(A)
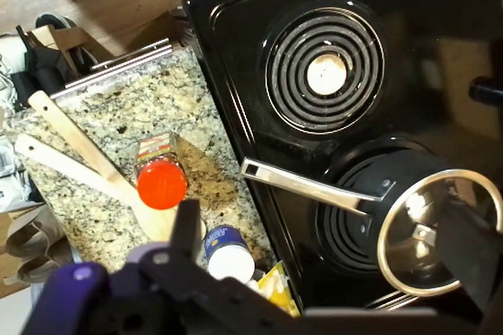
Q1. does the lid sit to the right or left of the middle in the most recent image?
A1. Left

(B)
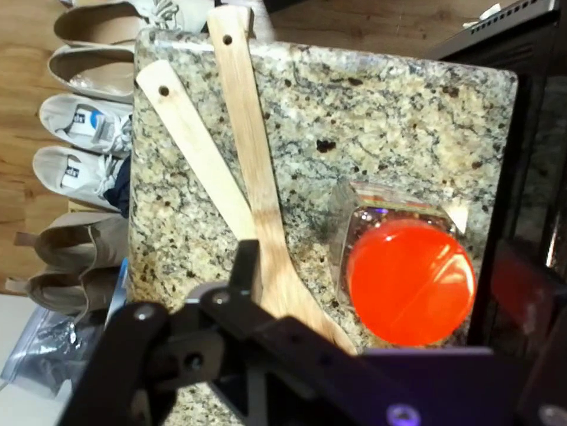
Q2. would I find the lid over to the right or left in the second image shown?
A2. Right

